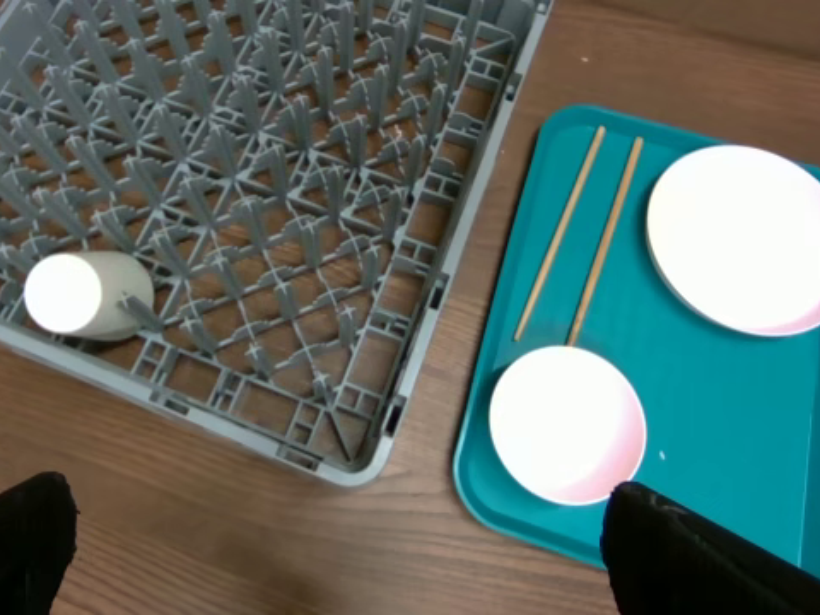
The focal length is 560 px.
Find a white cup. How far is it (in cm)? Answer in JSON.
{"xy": [79, 282], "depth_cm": 39.2}
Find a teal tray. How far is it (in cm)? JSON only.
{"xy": [743, 395], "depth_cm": 47.6}
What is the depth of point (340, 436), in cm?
44.9
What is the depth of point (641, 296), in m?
0.50
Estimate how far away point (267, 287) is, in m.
0.49
